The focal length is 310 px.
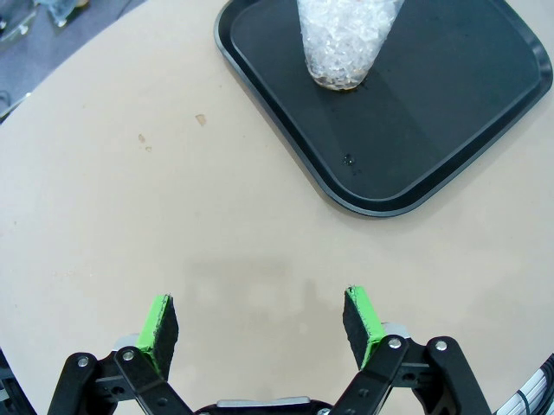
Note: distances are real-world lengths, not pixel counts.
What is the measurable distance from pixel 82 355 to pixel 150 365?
0.085 feet

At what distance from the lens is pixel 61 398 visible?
2.64 inches

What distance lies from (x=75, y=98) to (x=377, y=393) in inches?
14.56

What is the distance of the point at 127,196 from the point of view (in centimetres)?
26.6

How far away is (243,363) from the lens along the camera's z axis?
0.793 ft

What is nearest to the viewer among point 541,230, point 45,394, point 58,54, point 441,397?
point 441,397

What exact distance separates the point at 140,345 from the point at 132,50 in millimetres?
306

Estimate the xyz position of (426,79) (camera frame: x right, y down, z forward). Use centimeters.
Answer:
(14.4, -12.4, 24.6)

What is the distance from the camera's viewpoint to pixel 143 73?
278mm

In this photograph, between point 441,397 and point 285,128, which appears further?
point 285,128

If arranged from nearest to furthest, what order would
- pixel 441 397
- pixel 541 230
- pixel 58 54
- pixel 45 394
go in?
pixel 441 397, pixel 541 230, pixel 45 394, pixel 58 54

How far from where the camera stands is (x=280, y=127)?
25.1cm

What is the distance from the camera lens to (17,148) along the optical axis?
0.29 m

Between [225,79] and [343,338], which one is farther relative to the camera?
[225,79]

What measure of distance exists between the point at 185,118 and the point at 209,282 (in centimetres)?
14.7

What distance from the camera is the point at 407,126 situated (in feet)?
0.80

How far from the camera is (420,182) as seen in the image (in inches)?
9.38

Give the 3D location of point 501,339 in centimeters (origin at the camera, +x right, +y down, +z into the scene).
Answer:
(21.7, 11.7, 22.0)

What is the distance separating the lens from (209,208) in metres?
0.26

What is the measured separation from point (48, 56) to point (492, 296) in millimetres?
2187

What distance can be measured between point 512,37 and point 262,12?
291 mm

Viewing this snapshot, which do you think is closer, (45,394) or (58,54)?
(45,394)

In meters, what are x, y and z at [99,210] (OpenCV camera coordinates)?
(-0.161, -0.004, 0.268)
